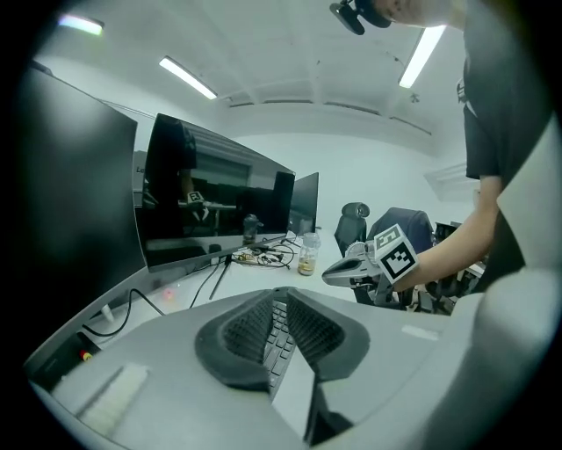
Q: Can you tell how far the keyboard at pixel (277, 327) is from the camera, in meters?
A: 0.26
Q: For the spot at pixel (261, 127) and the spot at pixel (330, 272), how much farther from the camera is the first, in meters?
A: 2.50
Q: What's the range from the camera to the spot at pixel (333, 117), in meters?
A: 2.43
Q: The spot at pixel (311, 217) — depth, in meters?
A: 0.68
